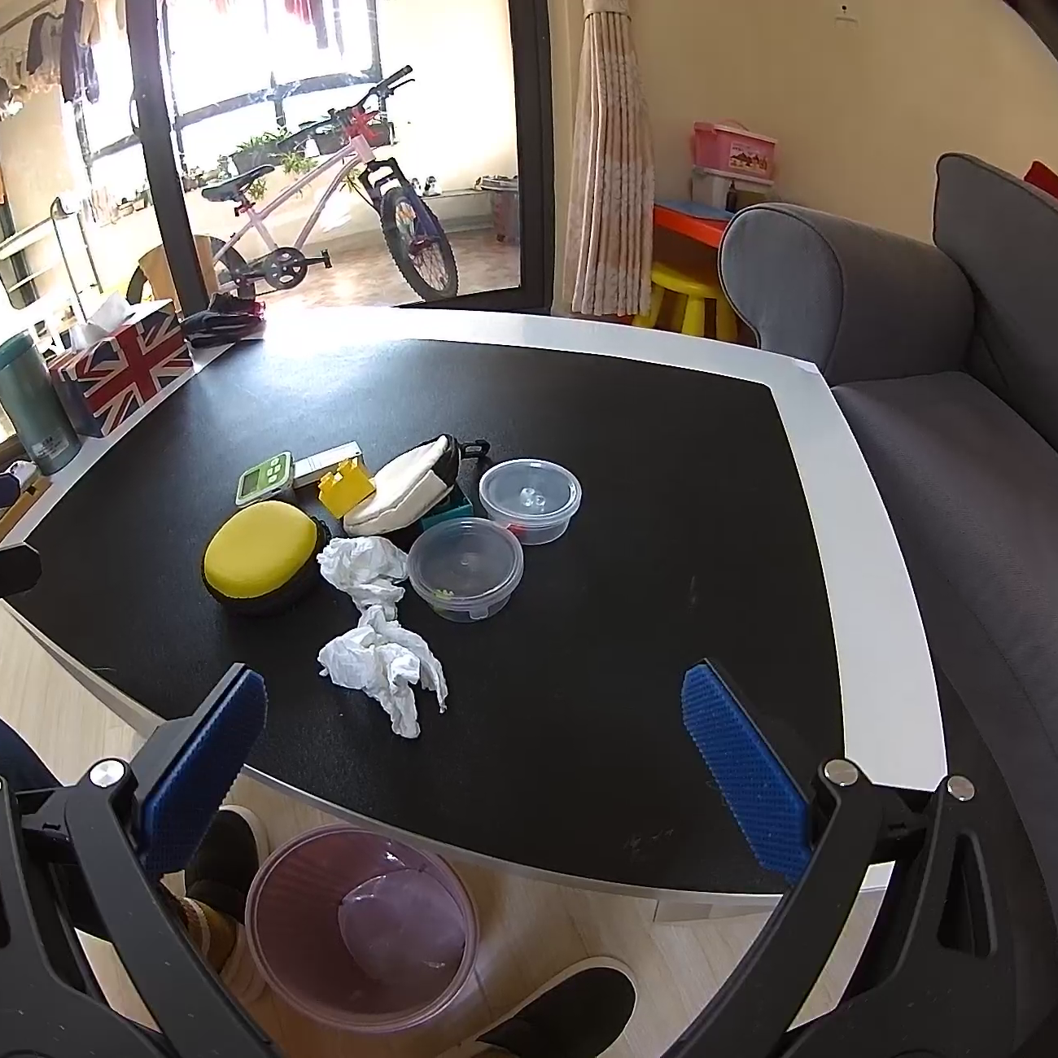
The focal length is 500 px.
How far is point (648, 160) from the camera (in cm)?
99.8
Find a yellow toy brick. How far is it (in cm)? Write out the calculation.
Pixel: (344, 487)
Edge pixels: (323, 504), (366, 471)
Size in the image = sqrt((366 - 323)^2 + (504 - 471)^2) = 54 px
Actual size ≈ 3.4 cm
Distance from the camera = focal length * actual size / size in the image = 500 * 3.4 / 54 = 31.5 cm
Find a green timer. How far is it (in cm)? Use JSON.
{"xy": [264, 480], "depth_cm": 33.8}
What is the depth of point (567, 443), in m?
0.368
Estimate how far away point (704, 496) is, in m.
0.319
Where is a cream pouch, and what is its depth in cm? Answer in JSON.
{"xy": [400, 487], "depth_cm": 26.9}
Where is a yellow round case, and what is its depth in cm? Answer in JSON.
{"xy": [260, 553], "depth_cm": 26.9}
